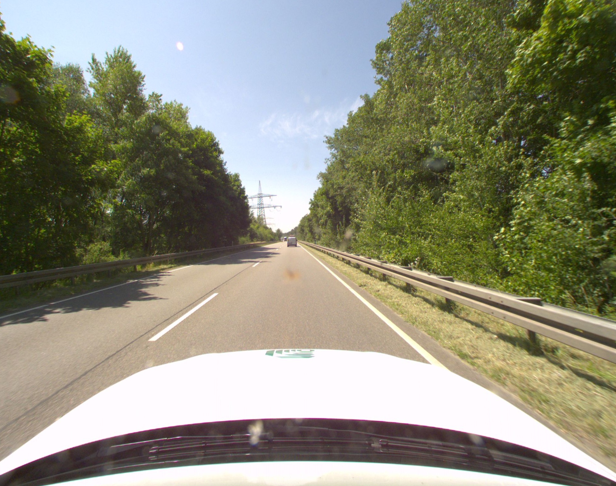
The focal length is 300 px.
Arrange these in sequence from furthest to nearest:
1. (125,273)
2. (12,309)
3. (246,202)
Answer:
(246,202), (125,273), (12,309)

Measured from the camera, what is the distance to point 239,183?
47.0 meters

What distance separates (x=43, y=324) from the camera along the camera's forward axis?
5.28 metres

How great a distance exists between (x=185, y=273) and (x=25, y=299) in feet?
20.4

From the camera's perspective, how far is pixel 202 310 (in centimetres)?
637

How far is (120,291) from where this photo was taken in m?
8.75

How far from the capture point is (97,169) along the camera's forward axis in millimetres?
11757

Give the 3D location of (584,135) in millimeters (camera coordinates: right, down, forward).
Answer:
(6346, -2478, 7454)

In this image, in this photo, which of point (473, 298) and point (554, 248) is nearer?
point (473, 298)

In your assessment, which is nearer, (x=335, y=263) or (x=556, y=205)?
(x=556, y=205)

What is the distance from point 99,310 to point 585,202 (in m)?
11.4

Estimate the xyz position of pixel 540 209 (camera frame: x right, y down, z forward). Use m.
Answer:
(5.20, -0.75, 7.22)

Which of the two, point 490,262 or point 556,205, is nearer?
point 556,205

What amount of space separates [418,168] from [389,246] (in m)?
7.10

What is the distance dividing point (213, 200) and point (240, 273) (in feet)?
53.1

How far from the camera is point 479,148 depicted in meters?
9.95

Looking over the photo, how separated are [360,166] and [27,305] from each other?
17558 mm

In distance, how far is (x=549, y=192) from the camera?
8036mm

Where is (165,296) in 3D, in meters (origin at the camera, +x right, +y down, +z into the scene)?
(-3.89, 1.44, 7.95)

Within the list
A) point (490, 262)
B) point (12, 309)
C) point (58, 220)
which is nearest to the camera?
point (12, 309)

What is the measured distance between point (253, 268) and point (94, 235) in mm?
8531

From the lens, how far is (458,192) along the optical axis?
457 inches

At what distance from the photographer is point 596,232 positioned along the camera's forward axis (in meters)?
7.33
